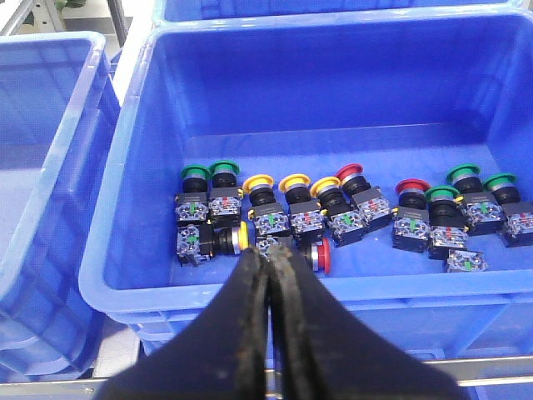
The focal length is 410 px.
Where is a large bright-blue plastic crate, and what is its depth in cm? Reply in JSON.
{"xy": [419, 92], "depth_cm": 52.4}
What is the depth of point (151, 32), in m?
0.45
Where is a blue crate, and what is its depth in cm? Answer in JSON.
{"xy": [56, 196], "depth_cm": 32.3}
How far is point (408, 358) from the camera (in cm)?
6.7
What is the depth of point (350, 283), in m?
0.26
